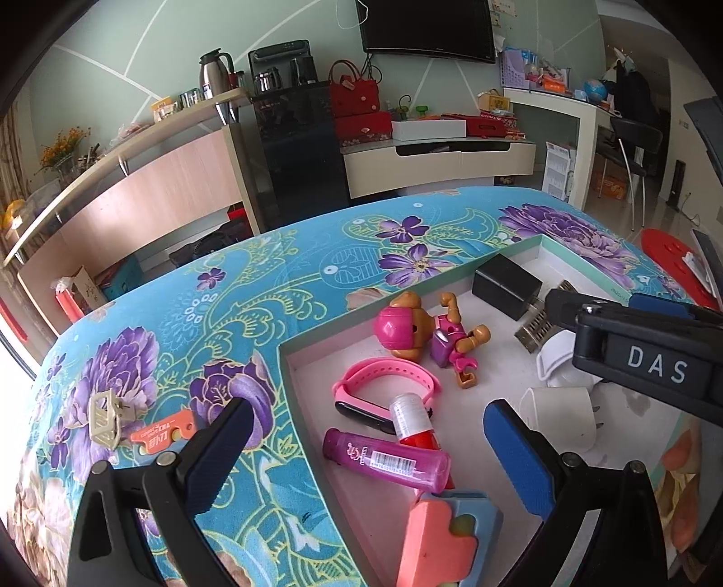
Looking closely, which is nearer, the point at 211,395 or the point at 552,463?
the point at 552,463

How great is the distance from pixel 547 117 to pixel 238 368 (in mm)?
2573

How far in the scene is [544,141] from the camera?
5.136 feet

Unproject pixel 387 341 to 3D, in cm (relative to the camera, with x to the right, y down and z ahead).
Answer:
(1.4, 1.5, 18.6)

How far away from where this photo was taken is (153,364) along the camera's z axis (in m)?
0.223

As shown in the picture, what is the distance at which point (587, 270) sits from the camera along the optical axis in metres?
0.213

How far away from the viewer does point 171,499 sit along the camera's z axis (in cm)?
4.6

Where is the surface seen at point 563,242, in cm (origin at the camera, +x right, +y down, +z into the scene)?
(25.4, -9.9, 28.4)

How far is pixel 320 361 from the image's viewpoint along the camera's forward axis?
0.685ft

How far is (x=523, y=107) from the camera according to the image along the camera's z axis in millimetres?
1342

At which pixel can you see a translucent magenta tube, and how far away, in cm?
(387, 464), 11.9 cm

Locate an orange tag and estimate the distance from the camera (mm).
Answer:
(165, 435), 152 mm

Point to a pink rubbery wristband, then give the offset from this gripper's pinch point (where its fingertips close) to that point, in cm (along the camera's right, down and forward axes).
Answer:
(383, 385), offset (1.2, 1.1, 5.7)

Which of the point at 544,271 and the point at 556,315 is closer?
the point at 556,315

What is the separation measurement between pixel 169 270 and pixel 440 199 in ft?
4.880

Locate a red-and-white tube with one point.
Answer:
(413, 421)

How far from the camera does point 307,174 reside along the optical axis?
1076mm

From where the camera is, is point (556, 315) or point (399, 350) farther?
point (399, 350)

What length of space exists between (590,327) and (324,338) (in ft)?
0.564

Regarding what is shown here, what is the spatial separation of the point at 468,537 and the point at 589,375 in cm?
14.3

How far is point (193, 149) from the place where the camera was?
913 mm
